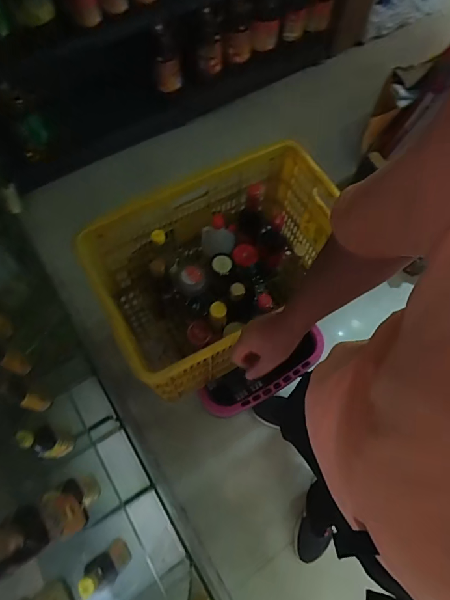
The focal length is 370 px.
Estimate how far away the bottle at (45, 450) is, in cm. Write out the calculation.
Edge pixels: (15, 440), (73, 447)
Actual size ≈ 13.3 cm
Apparent size = √((73 − 15)² + (447 − 440)²) = 58 px
Distance from the camera = focal length × actual size / apparent size = 370 × 13.3 / 58 = 84.8 cm
